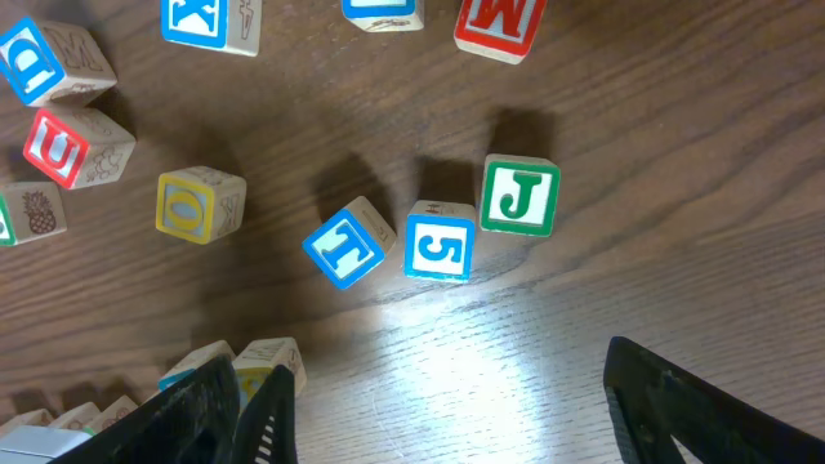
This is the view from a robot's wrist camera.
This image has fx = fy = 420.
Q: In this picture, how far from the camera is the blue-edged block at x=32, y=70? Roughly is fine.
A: around 20 cm
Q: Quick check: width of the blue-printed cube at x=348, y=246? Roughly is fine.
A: around 4 cm
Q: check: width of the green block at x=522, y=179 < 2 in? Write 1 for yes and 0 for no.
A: 1
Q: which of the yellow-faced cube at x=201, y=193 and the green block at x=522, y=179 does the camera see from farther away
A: the yellow-faced cube
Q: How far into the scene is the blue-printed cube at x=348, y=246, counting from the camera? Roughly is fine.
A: around 19 cm
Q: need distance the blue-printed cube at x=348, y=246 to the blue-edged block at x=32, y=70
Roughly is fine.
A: around 17 cm
